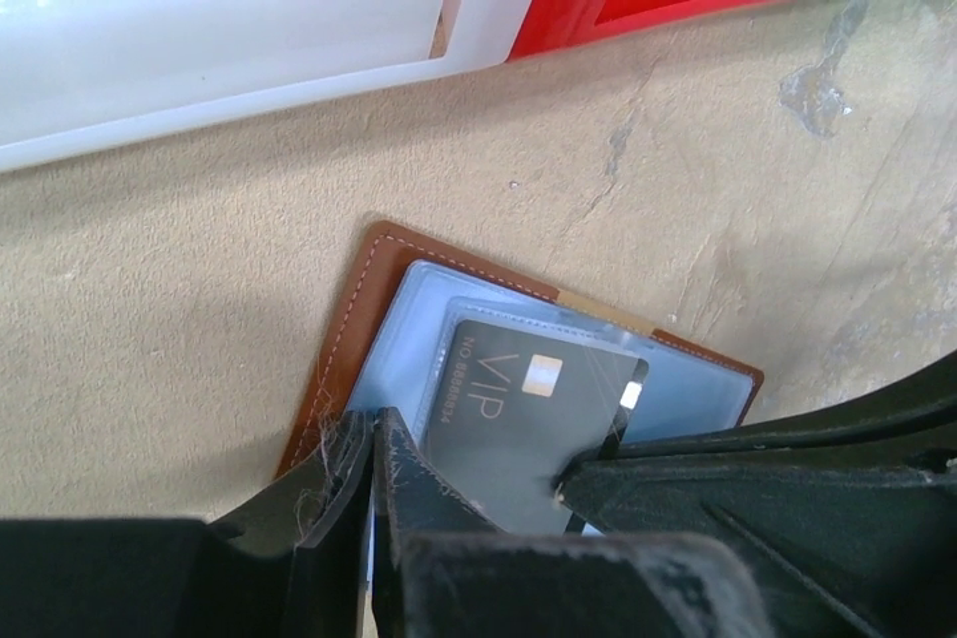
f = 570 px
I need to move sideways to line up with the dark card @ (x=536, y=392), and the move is 45 millimetres right.
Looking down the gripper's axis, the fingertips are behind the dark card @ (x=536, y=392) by 11 millimetres.
